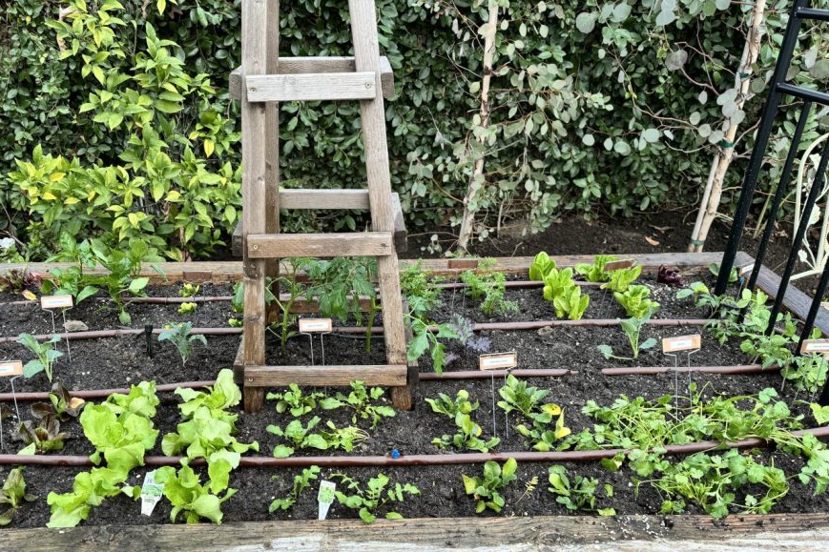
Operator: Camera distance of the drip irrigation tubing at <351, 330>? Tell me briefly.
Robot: Looks like 2.07 metres.
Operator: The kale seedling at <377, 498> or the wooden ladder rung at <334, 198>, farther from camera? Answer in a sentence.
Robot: The wooden ladder rung is more distant.
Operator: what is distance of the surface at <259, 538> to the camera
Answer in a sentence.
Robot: The camera is 1.41 metres from the surface at <259, 538>.
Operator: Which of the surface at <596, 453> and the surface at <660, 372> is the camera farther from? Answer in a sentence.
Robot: It would be the surface at <660, 372>.
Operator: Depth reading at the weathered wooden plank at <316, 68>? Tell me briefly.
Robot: Somewhere near 1.77 metres.
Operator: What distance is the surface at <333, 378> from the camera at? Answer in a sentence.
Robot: Its depth is about 1.83 metres.
